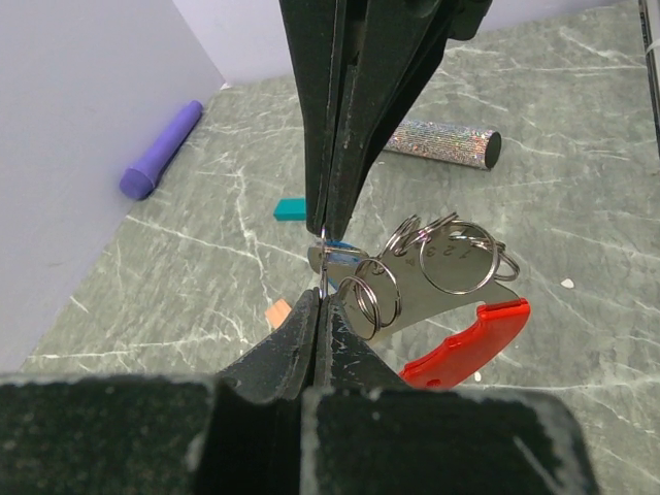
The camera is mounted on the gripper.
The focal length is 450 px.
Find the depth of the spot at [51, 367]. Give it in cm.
Close to 55.9 centimetres.
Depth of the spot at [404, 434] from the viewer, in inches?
1.2 inches.
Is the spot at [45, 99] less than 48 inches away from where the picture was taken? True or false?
true
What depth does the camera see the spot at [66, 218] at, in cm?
It's about 64.5 centimetres away.
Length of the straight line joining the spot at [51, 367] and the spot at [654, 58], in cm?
The distance is about 78.7 centimetres.
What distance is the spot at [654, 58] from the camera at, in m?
It's roughly 0.465 metres from the lens.
